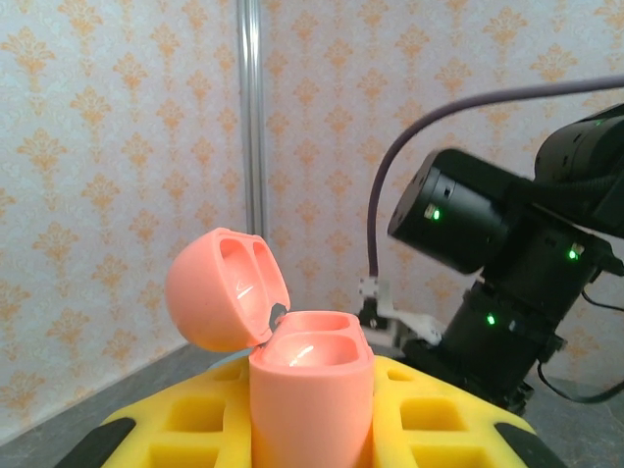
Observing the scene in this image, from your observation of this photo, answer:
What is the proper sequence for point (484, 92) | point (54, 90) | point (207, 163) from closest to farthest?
point (54, 90) → point (484, 92) → point (207, 163)

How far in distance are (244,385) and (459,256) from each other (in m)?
0.194

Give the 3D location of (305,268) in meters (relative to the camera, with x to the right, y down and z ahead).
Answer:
(-0.014, 0.076, 0.853)

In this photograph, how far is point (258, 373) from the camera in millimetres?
60

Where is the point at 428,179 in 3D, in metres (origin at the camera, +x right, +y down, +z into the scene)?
(0.070, -0.033, 0.234)

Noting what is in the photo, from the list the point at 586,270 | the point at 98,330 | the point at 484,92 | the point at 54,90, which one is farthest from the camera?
the point at 484,92

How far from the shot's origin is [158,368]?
2.030 feet

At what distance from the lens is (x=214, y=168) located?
30.57 inches

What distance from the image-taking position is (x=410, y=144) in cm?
69.6

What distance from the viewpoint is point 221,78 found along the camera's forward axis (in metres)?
0.770

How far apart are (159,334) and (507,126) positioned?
689 mm

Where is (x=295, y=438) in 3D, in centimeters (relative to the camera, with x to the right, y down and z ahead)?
(-0.2, 3.0, 5.7)

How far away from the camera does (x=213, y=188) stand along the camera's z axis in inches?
30.64

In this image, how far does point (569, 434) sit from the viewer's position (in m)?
0.462

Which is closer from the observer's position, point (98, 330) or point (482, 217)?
point (482, 217)

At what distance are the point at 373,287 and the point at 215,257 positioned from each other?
0.256m

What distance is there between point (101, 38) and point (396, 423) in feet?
2.203

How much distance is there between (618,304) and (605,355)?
0.083 meters

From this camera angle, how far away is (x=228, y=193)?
2.679 feet

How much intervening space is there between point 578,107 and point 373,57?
13.39 inches

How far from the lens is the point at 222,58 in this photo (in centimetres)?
76.8

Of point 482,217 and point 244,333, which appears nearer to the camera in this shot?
point 244,333

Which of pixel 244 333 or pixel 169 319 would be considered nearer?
pixel 244 333
